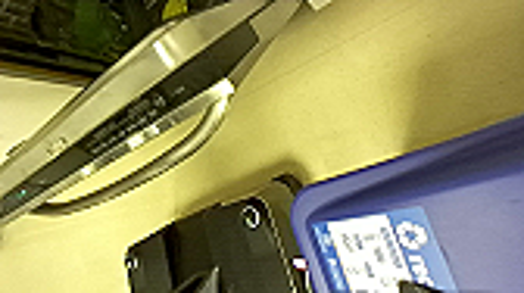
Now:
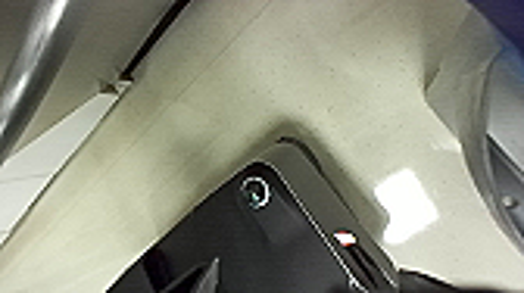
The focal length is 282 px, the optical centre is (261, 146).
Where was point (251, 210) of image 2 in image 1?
[245, 228]
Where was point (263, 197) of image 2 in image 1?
[254, 223]
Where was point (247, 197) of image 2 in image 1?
[243, 221]
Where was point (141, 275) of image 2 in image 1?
[160, 247]
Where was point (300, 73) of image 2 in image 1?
[312, 125]
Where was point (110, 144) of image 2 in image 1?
hidden
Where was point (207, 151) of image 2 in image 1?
[227, 160]
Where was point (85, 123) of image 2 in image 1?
hidden
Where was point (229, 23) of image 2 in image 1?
[268, 67]
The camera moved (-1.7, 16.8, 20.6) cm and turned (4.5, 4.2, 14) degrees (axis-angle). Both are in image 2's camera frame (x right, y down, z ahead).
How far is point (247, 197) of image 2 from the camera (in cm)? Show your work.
Same point in image 1: (243, 221)
Lens distortion: small
With the camera's turn undone = (243, 221) rotated by (-4.5, -4.2, -14) degrees = (244, 250)
Disparity in y = 250 - 197 = 53 px
Pixels from centre = 250 - 146 = 104 px
Depth = (focal length × move down - pixels from centre × move ahead) / disparity = (282 × 16.8 - 104 × 20.6) / 53 = (4737.6 - 2142.4) / 53 = 2595.2 / 53 = 49.0 cm
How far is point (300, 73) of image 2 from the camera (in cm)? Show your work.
Same point in image 1: (312, 125)
Lens distortion: small
With the camera's turn undone = (312, 125) rotated by (-4.5, -4.2, -14) degrees = (287, 138)
Disparity in y = 138 - 73 = 65 px
Pixels from centre = 138 - 146 = -8 px
Depth = (focal length × move down - pixels from centre × move ahead) / disparity = (282 × 16.8 - (-8) × 20.6) / 65 = (4737.6 - (-164.8)) / 65 = 4902.4 / 65 = 75.4 cm
